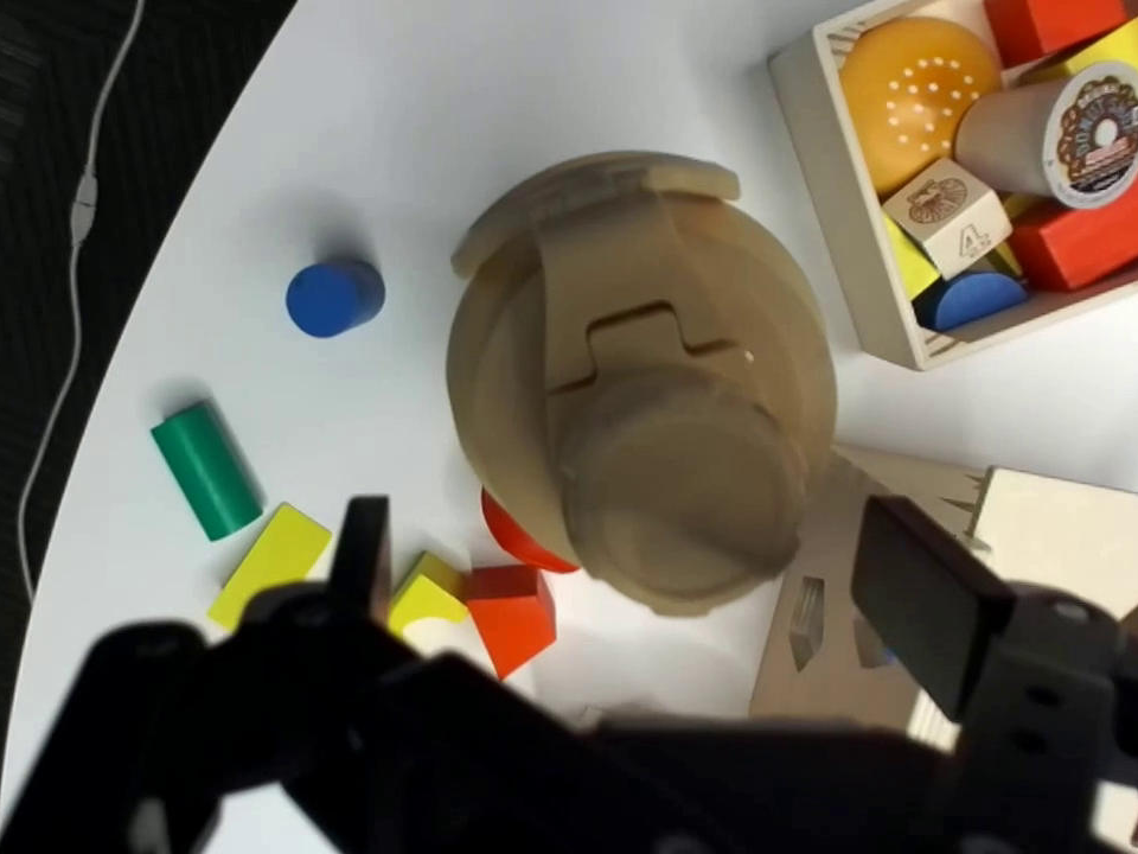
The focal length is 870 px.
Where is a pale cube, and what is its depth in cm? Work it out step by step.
Location: (952, 216)
Endpoints: (916, 175), (986, 253)
Span in pixels = √((986 − 916)² + (253 − 175)²) = 105 px
True span ≈ 4.1 cm
Depth = focal length × true span ÷ span in pixels = 870 × 4.1 ÷ 105 = 34.0 cm
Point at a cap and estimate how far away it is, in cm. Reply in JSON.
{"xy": [682, 491], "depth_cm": 14.2}
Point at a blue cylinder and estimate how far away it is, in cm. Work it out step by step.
Location: (331, 297)
Endpoints: (320, 261), (350, 328)
Span in pixels = √((350 − 320)² + (328 − 261)²) = 73 px
True span ≈ 2.9 cm
Depth = focal length × true span ÷ span in pixels = 870 × 2.9 ÷ 73 = 34.6 cm
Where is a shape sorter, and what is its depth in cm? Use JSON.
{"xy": [1080, 522], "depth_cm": 26.8}
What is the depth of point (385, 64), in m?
0.384
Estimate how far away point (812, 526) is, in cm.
39.7
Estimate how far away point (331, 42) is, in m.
0.385
